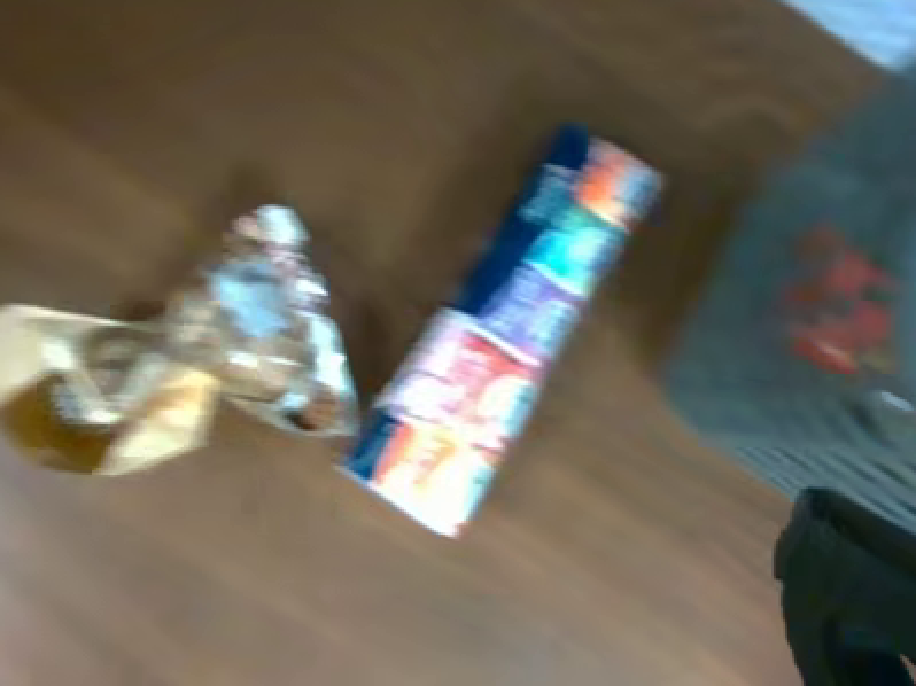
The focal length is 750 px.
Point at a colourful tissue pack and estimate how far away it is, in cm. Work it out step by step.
Position in the image: (453, 409)
Endpoints: (396, 506), (606, 142)
Apparent size = √((606 − 396)² + (506 − 142)²) = 420 px
Real size ≈ 26.2 cm
Distance from the camera = focal length × real size / apparent size = 750 × 26.2 / 420 = 46.8 cm
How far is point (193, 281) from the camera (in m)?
0.452
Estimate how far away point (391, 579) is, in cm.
46.4
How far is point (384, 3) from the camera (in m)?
0.551
